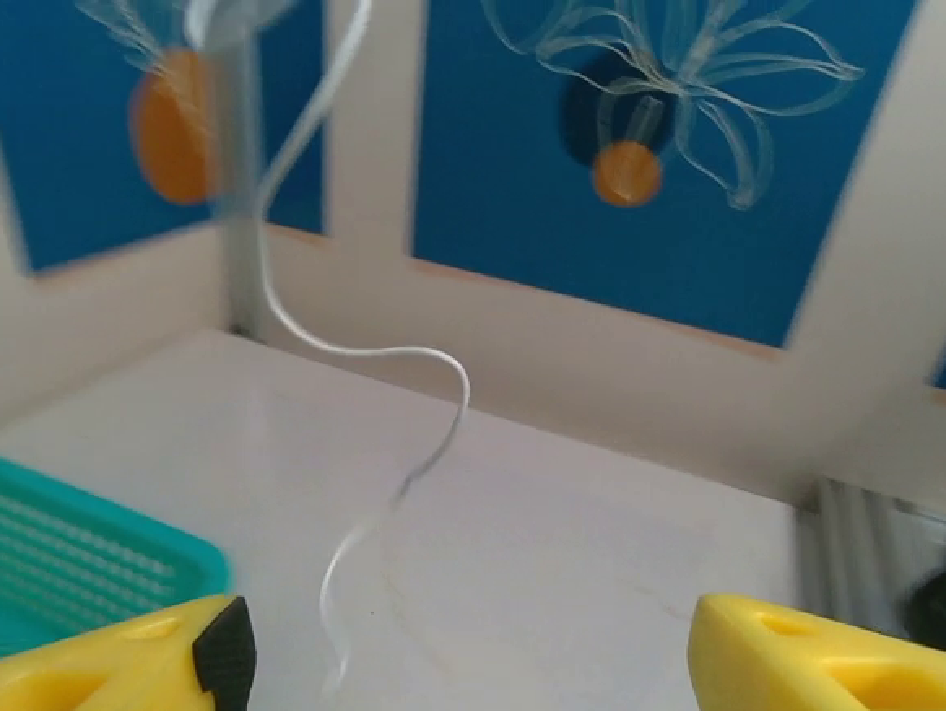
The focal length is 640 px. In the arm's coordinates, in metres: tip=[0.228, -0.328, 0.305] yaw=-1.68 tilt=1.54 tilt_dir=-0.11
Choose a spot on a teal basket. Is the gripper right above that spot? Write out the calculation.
Teal basket: pixel (44, 562)
Going straight down, the gripper lands: below the image
Offset right in the image ≈ -0.243 m
Offset up in the image ≈ 0.228 m
Image right, in the arm's axes = (cos(yaw), sin(yaw)) = (cos(-1.68), sin(-1.68)) = (-0.109, -0.994)
Image up, in the arm's axes = (-sin(yaw), cos(yaw)) = (0.994, -0.109)
Move = offset right · image right + offset up · image up = -0.243 · (-0.109, -0.994) + 0.228 · (0.994, -0.109) = (0.253, 0.217) m
Goal = tip + move = (0.228, -0.328) + (0.253, 0.217) = (0.481, -0.111) m
Distance to move = √(0.253² + 0.217²) = 0.333 m
Lined up (within 0.02 m)? 0.333 ≥ 0.02, so no
